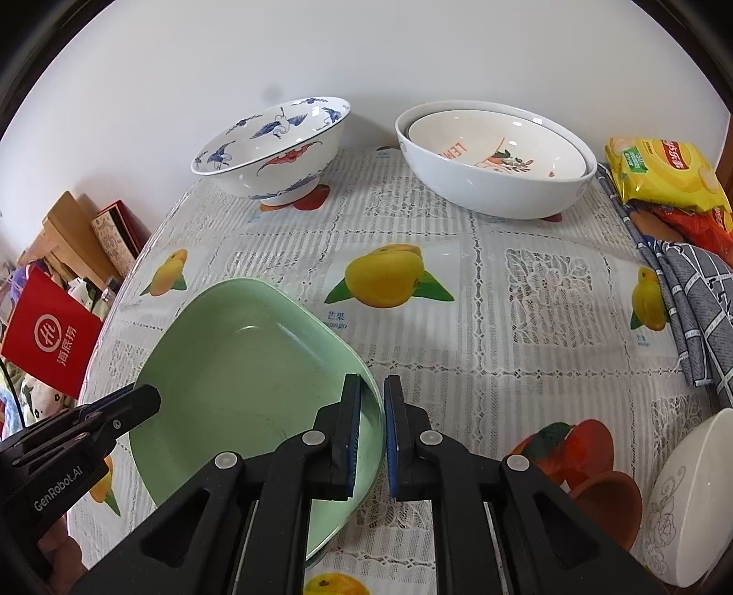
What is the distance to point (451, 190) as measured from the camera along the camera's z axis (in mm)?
199

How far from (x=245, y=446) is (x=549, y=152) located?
14.60 inches

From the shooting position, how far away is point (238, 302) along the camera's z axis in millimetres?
150

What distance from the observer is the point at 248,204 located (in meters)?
0.296

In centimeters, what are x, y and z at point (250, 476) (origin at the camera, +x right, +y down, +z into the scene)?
(-3.3, 4.4, 6.2)

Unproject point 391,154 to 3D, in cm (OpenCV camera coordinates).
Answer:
(2.4, -19.5, 31.0)

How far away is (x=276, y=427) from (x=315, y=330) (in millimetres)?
57

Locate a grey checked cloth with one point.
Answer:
(701, 293)

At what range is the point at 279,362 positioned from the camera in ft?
0.481

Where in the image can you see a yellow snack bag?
(664,172)

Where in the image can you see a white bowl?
[682,499]

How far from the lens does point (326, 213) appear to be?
260 mm

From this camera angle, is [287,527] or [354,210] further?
[354,210]

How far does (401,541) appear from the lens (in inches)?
4.57

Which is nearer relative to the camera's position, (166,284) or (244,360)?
(244,360)

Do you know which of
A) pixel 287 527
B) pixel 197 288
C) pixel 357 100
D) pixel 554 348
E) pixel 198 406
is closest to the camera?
pixel 287 527

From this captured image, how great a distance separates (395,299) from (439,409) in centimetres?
8.0

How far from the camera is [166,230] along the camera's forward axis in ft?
1.007

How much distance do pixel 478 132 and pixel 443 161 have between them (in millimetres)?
154

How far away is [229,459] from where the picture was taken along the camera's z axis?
0.062 metres

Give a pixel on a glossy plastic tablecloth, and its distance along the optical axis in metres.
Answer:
(458,366), 0.165 metres

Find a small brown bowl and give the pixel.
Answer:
(604,499)
